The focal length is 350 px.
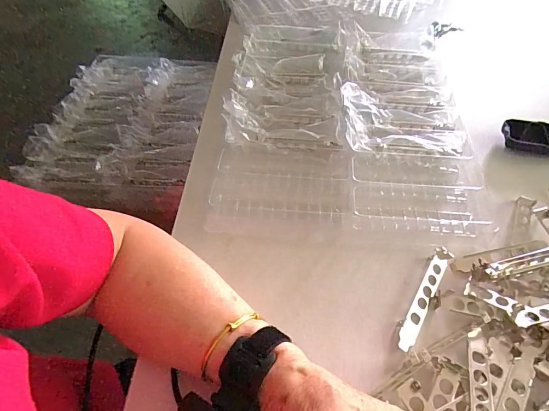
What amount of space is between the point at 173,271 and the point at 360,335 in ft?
0.615

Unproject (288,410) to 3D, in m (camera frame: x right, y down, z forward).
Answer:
(0.010, 0.140, 0.236)

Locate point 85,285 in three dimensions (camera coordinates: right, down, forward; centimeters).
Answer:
(-14.4, 6.2, 28.8)

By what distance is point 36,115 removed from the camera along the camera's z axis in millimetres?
768

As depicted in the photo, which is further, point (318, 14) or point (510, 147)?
point (318, 14)

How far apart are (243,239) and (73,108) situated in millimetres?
612

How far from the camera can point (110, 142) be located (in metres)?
0.757

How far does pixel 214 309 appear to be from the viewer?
0.295 meters

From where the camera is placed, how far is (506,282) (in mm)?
355

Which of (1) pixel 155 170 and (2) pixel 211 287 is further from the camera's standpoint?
(1) pixel 155 170

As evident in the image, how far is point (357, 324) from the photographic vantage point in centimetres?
34.4

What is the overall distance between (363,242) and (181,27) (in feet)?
6.224

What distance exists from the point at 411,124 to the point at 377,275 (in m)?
0.241

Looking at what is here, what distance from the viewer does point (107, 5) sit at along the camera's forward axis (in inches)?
86.23

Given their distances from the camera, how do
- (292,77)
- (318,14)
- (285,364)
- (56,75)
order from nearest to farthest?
(285,364) → (292,77) → (318,14) → (56,75)

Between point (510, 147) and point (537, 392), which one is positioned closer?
point (537, 392)

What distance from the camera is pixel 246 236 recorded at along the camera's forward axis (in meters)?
0.415

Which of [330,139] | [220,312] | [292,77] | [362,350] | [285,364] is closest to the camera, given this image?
[285,364]

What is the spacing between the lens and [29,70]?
842mm

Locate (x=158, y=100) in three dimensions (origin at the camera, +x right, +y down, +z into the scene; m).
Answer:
(-0.257, -0.238, 0.831)

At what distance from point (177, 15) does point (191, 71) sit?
4.053ft

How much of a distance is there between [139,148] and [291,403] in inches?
24.81

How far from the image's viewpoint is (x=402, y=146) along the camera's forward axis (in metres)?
0.452
